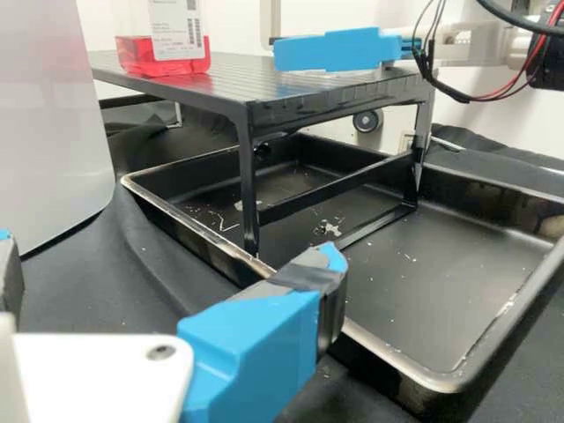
Where in the image can you see the tray?
column 458, row 282

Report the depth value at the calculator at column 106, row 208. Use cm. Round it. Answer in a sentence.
I can't spot any calculator.

